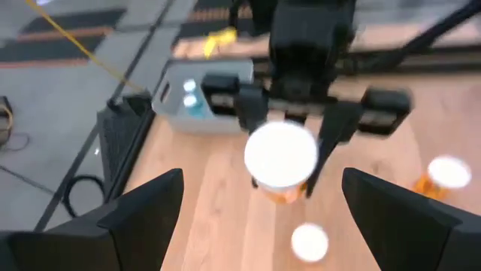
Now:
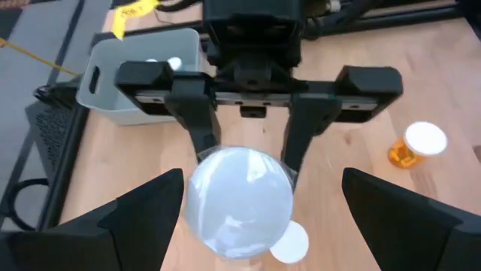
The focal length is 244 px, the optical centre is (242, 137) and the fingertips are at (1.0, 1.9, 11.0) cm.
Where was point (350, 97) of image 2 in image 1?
[370, 110]
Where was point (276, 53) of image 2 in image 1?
[314, 73]
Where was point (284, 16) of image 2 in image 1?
[322, 45]
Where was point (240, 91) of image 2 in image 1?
[287, 98]
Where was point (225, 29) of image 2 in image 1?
[282, 53]
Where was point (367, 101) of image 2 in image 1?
[384, 115]
